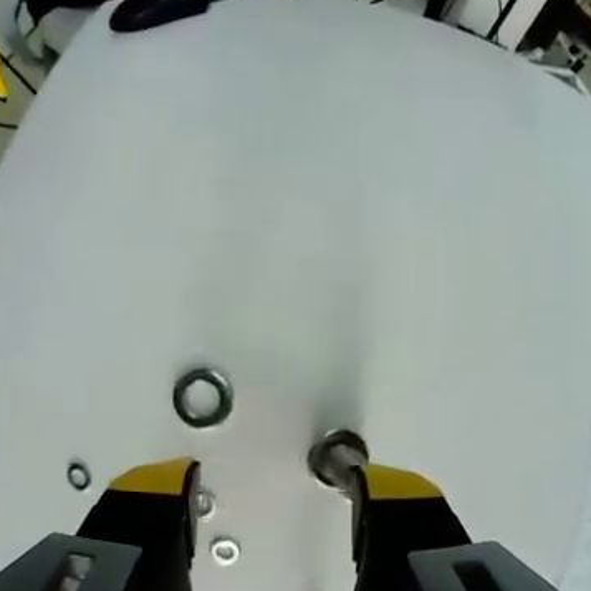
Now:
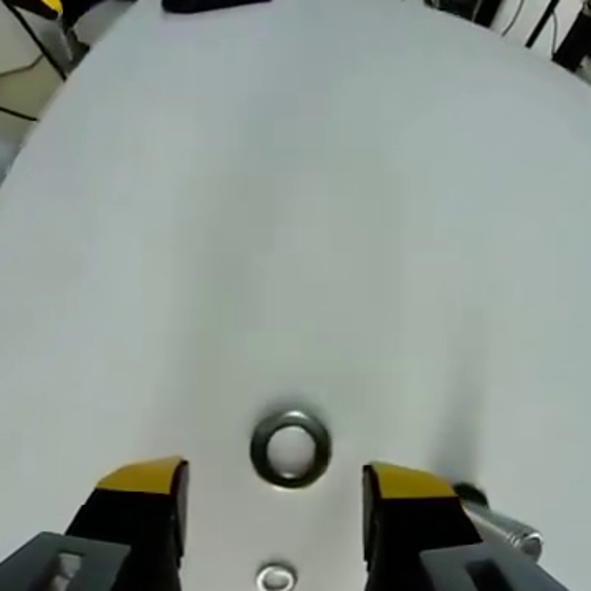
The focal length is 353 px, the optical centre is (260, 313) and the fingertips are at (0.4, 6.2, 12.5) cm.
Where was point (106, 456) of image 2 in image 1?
[100, 433]
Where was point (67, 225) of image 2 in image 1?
[47, 233]
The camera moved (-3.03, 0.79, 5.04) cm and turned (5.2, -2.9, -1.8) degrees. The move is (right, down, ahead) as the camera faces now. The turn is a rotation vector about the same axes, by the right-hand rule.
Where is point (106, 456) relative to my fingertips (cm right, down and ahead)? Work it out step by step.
Match in image 1: (100, 433)
Lens distortion: too large to triangulate
Depth by eye ≈ 14.4 cm
Right of the camera ≈ -7.2 cm
Down from the camera ≈ 6.7 cm
From the fingertips = (right, down, depth) - fingertips = (-7.2, 6.7, 14.4) - (0.4, 6.2, 12.5) = (-7.6, 0.5, 1.9) cm
Between the fingers? no
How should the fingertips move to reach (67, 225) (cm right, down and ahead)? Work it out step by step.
Match in image 1: (47, 233)
Lens distortion: too large to triangulate
Depth by eye ≈ 17.7 cm
Right of the camera ≈ -11.2 cm
Down from the camera ≈ -5.1 cm
From the fingertips = (right, down, depth) - fingertips = (-11.2, -5.1, 17.7) - (0.4, 6.2, 12.5) = (-11.6, -11.3, 5.2) cm
Between the fingers? no
